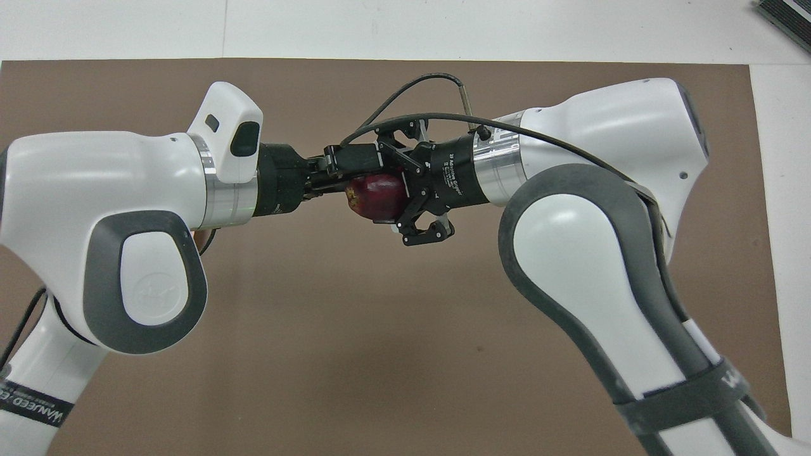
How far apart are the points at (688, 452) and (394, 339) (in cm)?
63.4
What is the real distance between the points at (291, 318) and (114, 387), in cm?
34.9
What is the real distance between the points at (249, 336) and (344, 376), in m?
0.20
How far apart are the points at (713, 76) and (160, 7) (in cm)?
120.6
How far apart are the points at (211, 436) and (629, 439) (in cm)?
79.3
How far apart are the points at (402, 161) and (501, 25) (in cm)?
62.8
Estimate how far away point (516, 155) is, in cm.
38.6
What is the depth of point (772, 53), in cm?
94.0
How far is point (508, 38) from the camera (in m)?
0.94
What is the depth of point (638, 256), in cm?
26.3
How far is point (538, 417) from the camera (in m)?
0.83
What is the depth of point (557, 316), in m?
0.29
